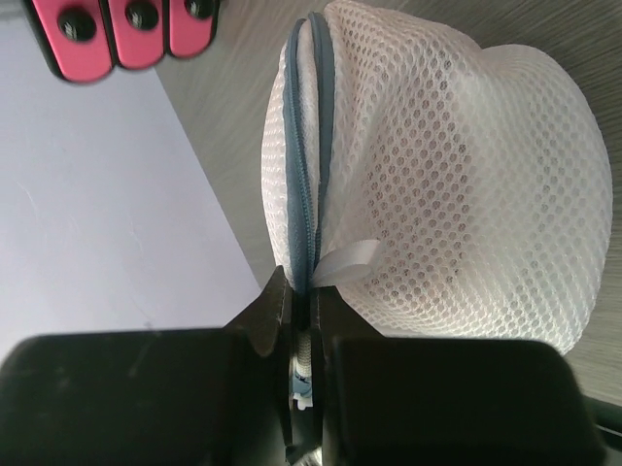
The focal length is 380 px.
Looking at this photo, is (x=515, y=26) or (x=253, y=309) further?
(x=515, y=26)

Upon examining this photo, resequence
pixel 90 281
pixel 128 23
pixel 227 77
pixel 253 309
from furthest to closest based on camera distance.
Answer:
pixel 90 281 → pixel 227 77 → pixel 128 23 → pixel 253 309

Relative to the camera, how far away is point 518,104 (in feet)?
0.462

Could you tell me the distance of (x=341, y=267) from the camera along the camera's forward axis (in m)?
0.115

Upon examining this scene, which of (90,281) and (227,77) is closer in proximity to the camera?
(227,77)

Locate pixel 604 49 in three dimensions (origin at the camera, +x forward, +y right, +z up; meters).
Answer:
(0.165, 0.127, 0.080)

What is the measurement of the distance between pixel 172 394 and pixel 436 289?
126 mm

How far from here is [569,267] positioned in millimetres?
150

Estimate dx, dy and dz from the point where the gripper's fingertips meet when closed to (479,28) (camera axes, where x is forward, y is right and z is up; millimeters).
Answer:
(54, 93, 128)

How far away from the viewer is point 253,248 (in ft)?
2.352

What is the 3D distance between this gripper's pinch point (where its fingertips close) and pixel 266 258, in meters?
0.535

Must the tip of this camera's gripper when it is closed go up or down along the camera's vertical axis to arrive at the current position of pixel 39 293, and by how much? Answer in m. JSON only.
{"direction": "down", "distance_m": 0.088}

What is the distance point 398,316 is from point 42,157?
0.746 m

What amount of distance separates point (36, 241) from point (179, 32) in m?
0.472

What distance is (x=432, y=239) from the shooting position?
0.460 ft

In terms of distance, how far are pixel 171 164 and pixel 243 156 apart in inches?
10.40

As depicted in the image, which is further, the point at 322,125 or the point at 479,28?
the point at 479,28

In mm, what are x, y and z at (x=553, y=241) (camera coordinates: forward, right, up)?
(148, 95, -3)

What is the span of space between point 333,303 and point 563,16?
0.174 metres

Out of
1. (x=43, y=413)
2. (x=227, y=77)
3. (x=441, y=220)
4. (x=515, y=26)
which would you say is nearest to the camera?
(x=43, y=413)

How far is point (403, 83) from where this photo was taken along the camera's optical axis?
0.414 feet

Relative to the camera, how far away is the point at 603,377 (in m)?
0.233

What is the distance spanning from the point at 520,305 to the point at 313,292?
0.088 m

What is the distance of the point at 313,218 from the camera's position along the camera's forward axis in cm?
10.9

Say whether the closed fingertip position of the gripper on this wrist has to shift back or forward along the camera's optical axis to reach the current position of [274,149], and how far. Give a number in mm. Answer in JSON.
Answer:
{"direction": "back", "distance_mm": 26}

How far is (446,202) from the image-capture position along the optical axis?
13.9 centimetres

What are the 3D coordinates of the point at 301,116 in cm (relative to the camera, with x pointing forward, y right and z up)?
(11.3, -0.3, 3.5)
